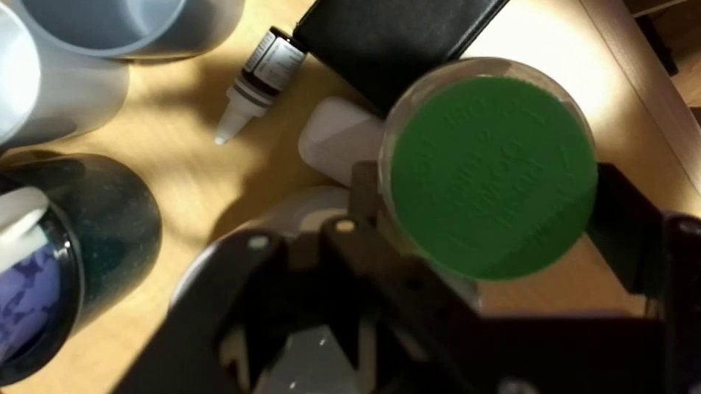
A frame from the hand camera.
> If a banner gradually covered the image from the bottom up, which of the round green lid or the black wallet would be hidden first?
the round green lid
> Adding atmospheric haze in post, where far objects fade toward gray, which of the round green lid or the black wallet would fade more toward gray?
the black wallet
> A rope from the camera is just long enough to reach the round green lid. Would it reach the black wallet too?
no
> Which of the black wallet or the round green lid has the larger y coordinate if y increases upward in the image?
the black wallet
